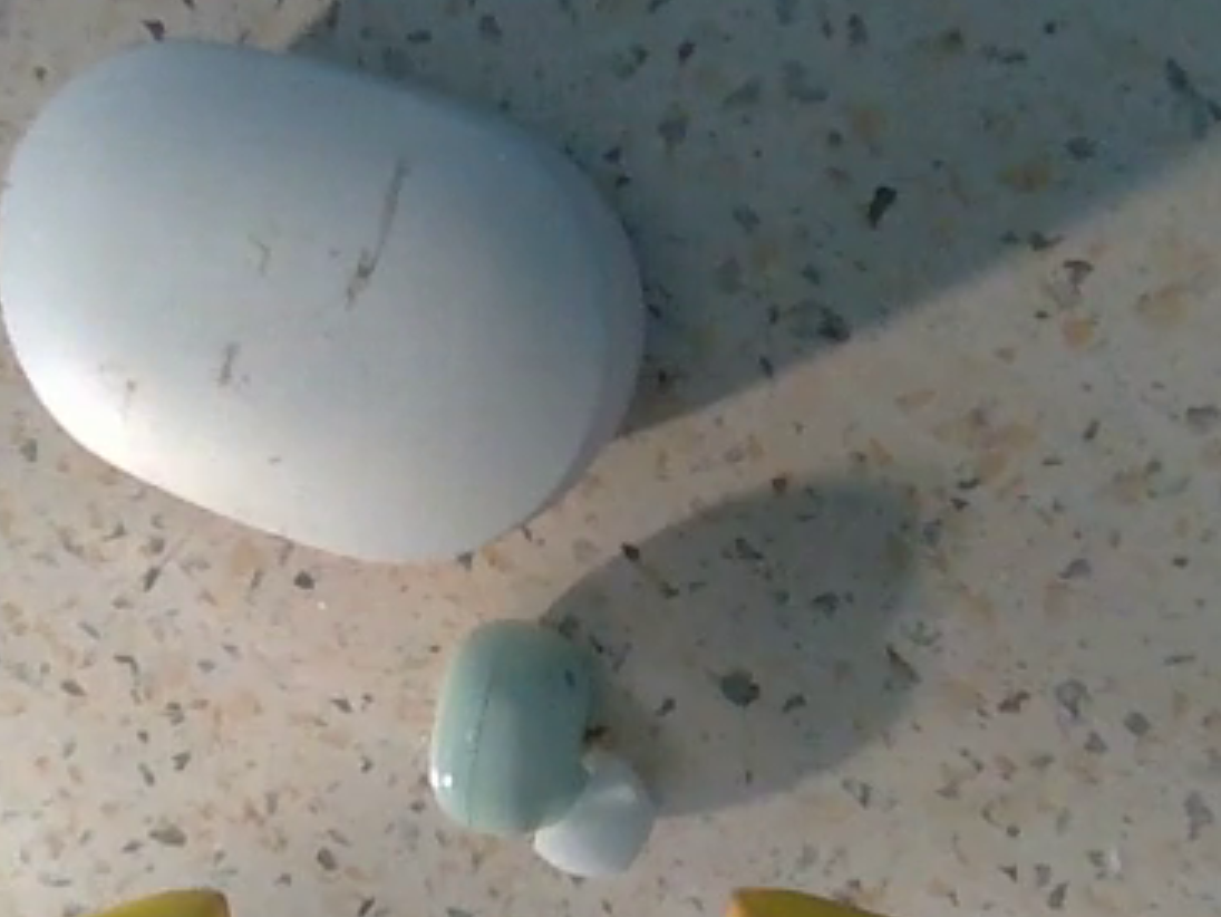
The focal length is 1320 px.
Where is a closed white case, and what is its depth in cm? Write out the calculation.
Location: (319, 343)
Opposite edges: (244, 522), (384, 82)
Size in the image = sqrt((384 - 244)^2 + (522 - 82)^2) = 462 px
Real size ≈ 4.0 cm
Distance from the camera = focal length * real size / size in the image = 1320 * 4.0 / 462 = 11.4 cm
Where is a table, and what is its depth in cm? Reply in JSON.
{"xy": [1122, 326], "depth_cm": 11.4}
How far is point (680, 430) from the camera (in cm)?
12.8
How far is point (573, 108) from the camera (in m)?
0.126
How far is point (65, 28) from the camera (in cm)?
14.2
